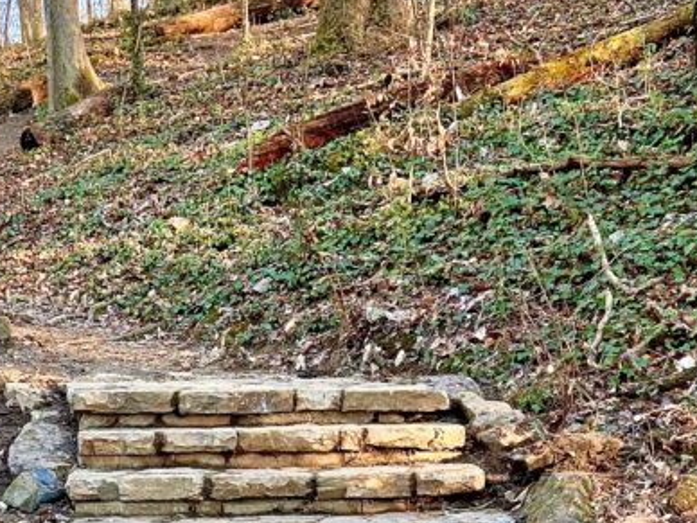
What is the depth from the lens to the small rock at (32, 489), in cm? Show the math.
Edge pixels: (3, 502), (60, 477)
True span across the line of sight ≈ 28.6 cm
Span in the image = √((60 − 3)² + (502 − 477)²) = 62 px
Focal length ≈ 850 px
Distance = focal length × true span ÷ span in the image = 850 × 28.6 ÷ 62 = 392.1 cm
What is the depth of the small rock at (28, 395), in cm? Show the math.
Edge pixels: (3, 394), (48, 396)
True span across the line of sight ≈ 26.4 cm
Span in the image = √((48 − 3)² + (396 − 394)²) = 45 px
Distance = focal length × true span ÷ span in the image = 850 × 26.4 ÷ 45 = 498.7 cm
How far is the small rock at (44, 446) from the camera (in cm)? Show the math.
Edge pixels: (8, 446), (75, 446)
True span across the line of sight ≈ 33.5 cm
Span in the image = 75 − 8 = 67 px
Distance = focal length × true span ÷ span in the image = 850 × 33.5 ÷ 67 = 425.0 cm
